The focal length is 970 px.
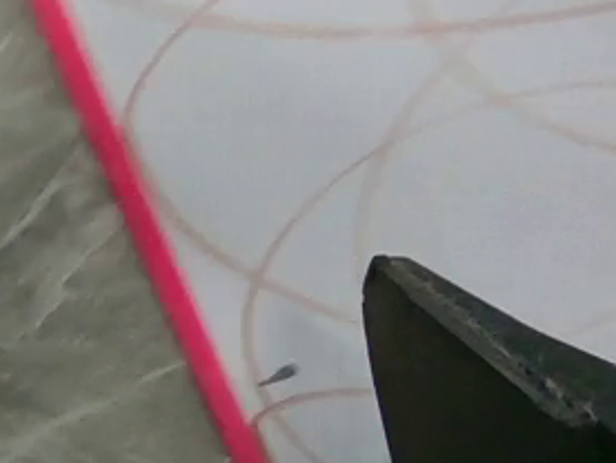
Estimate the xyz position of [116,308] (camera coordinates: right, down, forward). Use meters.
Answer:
(-0.040, 0.016, 0.196)

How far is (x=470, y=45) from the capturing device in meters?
0.194

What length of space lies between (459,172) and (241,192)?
1.71 inches

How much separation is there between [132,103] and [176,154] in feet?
0.044

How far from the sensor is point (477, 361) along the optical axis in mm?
105

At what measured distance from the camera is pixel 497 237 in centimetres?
20.5

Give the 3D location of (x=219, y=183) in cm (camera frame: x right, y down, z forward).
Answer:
(-1.8, -0.9, 19.1)

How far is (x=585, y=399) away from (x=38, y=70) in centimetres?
12.6

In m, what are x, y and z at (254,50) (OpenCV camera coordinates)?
(-0.011, -0.035, 0.186)

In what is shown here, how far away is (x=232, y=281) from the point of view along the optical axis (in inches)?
7.71

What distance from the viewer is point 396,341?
13.4 centimetres

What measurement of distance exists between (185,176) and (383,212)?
4.0cm

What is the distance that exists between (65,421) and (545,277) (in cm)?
10.3

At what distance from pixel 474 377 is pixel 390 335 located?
3.1cm

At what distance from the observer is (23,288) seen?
0.192 metres

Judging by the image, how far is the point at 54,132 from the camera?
185 millimetres

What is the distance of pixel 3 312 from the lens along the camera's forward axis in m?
0.192

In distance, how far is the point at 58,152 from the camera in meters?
0.186
